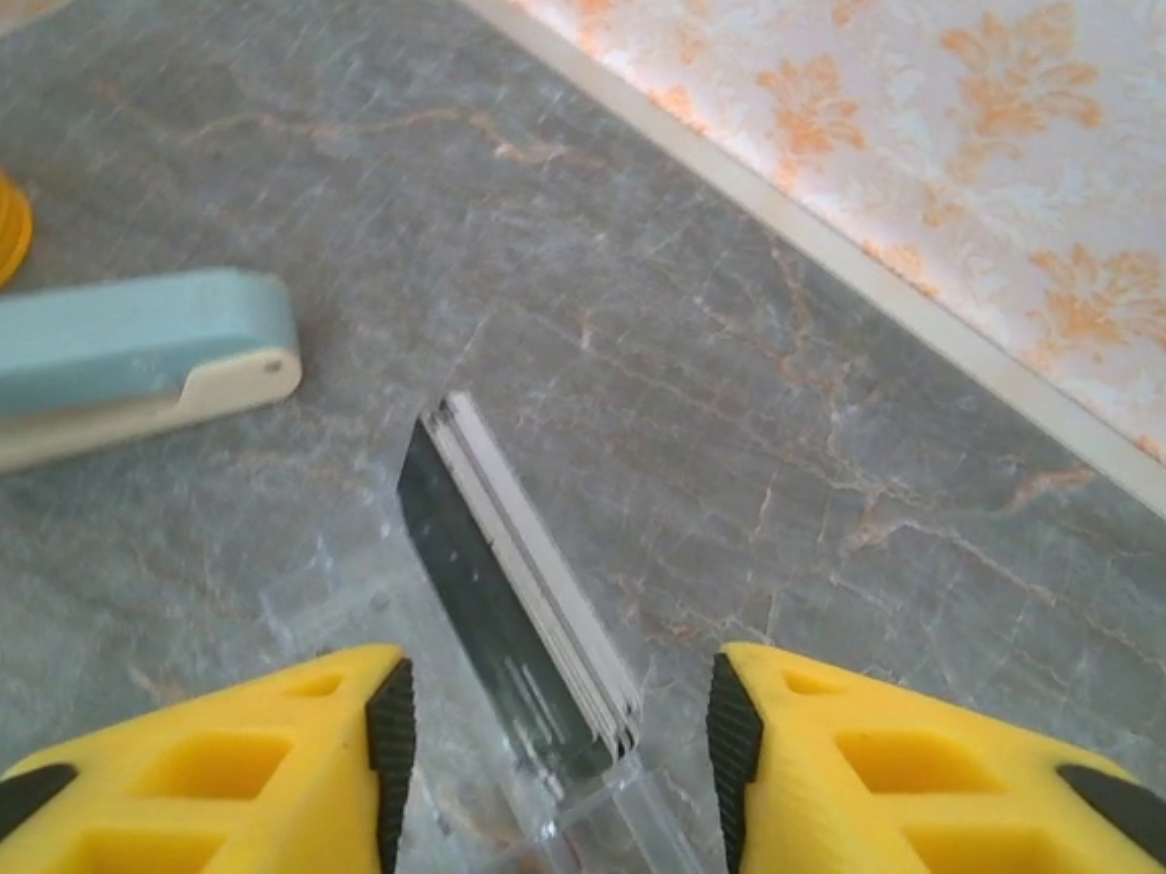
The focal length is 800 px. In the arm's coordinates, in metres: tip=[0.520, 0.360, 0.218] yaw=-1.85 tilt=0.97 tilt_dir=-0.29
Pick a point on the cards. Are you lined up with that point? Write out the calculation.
Cards: pixel (512, 611)
Spot straight below the gripper: (560, 748)
Gap right in the picture ≈ -0.011 m
Gap up in the picture ≈ 0.028 m
Picture right, in the arm's axes = (cos(yaw), sin(yaw)) = (cos(-1.85), sin(-1.85)) = (-0.276, -0.961)
Picture up, in the arm's axes = (-sin(yaw), cos(yaw)) = (0.961, -0.276)
Move = gap right * picture right + gap up * picture up = -0.011 * (-0.276, -0.961) + 0.028 * (0.961, -0.276) = (0.030, 0.003) m
New position = tip + move = (0.520, 0.360) + (0.030, 0.003) = (0.550, 0.363) m
Length of the move = sqrt(0.030^2 + 0.003^2) = 0.030 m
Lined up (within 0.02 m)? 0.030 >= 0.02, so no
